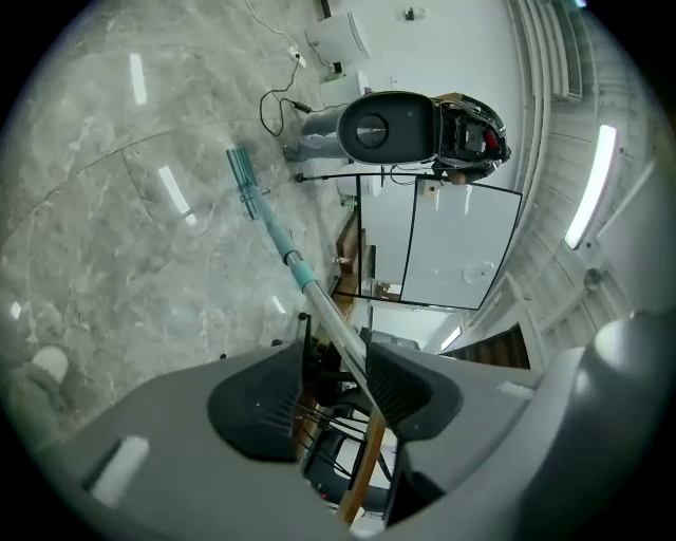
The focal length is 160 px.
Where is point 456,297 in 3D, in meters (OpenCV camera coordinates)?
(1.230, 0.294, 1.399)

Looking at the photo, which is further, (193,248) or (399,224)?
(399,224)

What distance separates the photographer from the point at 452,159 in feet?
1.92

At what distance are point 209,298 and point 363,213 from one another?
2544mm

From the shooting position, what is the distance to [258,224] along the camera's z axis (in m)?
0.80

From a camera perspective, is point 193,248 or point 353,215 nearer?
point 193,248

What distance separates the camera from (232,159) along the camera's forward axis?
0.56 meters

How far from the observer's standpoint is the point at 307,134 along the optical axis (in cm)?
99.4

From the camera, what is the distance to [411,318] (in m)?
3.99

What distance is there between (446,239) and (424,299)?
0.69 meters

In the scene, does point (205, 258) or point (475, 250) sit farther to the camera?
point (475, 250)

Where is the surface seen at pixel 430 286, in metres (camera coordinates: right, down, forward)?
(0.932, 0.180, 1.451)

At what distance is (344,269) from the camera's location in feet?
7.31

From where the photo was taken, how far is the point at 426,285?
4.798 feet

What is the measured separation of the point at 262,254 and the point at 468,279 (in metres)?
1.73

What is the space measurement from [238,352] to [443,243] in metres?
1.65

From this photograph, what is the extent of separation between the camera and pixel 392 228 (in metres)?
2.68
